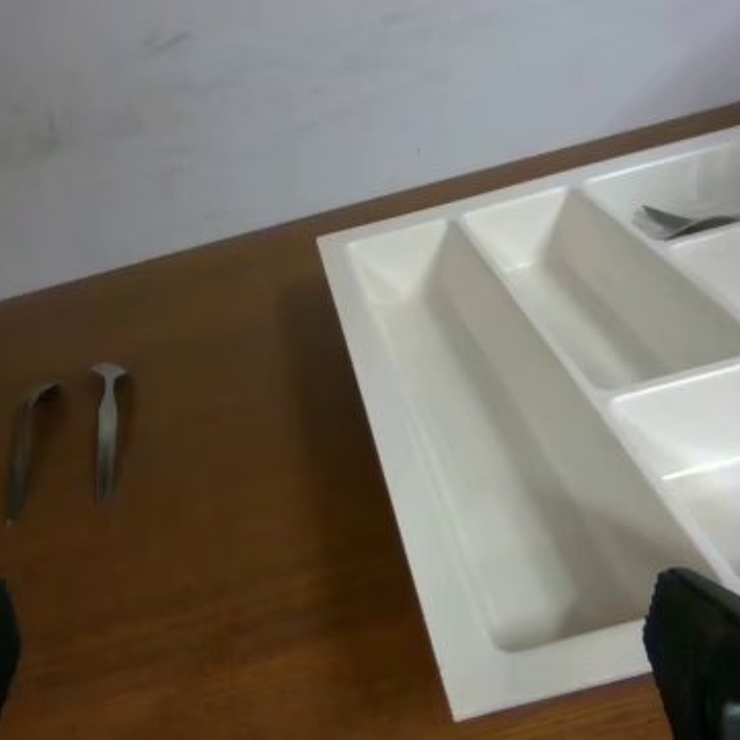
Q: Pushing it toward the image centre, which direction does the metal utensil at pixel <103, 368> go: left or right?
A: right
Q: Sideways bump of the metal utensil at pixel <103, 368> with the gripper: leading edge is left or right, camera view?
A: left
